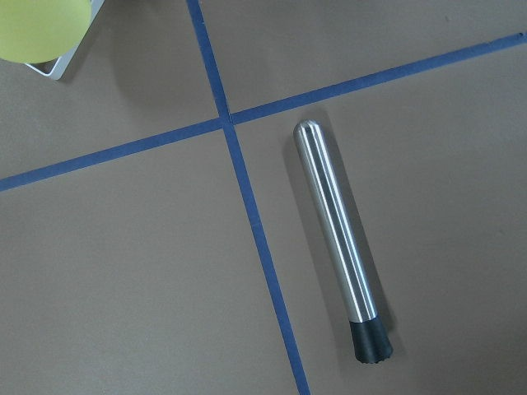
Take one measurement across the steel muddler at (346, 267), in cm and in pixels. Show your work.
Real size ≈ 21.0 cm
Opposite edges: (300, 123), (377, 362)
Size in pixels = √((377 - 300)² + (362 - 123)²) = 251 px
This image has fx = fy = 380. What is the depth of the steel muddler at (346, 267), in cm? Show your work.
Depth = focal length · real size / size in pixels = 380 · 21.0 / 251 = 31.8 cm
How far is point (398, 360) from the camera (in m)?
0.34
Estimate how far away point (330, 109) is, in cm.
32.9
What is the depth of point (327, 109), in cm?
32.9
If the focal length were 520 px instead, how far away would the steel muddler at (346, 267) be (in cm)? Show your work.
Depth = focal length · real size / size in pixels = 520 · 21.0 / 251 = 43.5 cm
